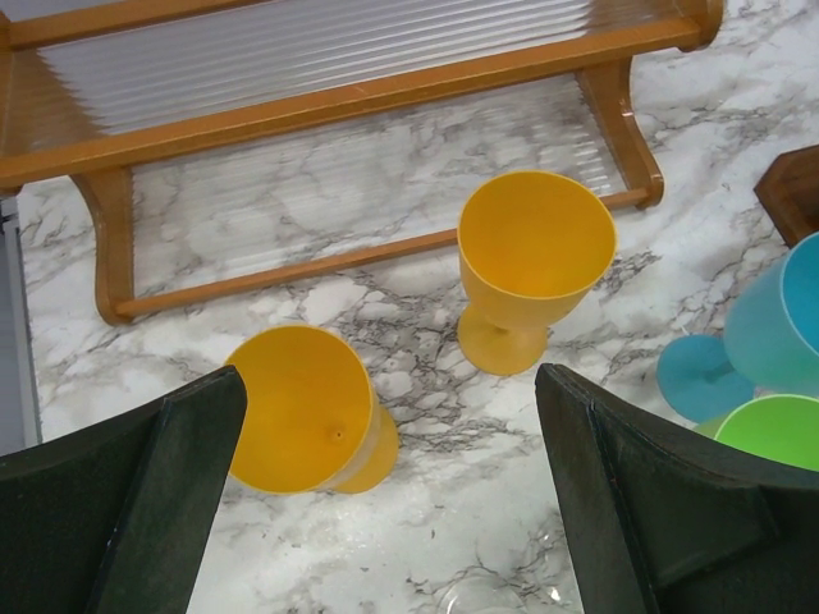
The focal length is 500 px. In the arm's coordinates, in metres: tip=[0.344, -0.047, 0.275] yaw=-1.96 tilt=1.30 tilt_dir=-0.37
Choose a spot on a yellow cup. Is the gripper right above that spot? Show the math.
Yellow cup: pixel (535, 233)
Where the gripper would land: (422, 476)
Offset right in the picture ≈ 0.079 m
Offset up in the picture ≈ 0.134 m
Picture right, in the arm's axes = (cos(yaw), sin(yaw)) = (cos(-1.96), sin(-1.96)) = (-0.379, -0.925)
Picture up, in the arm's axes = (-sin(yaw), cos(yaw)) = (0.925, -0.379)
Move = offset right × picture right + offset up × picture up = 0.079 × (-0.379, -0.925) + 0.134 × (0.925, -0.379) = (0.094, -0.124) m
New position = tip + move = (0.344, -0.047) + (0.094, -0.124) = (0.438, -0.171) m
Distance to move = √(0.094² + (-0.124)²) = 0.156 m
Lined up (within 0.02 m)? 0.156 ≥ 0.02, so no
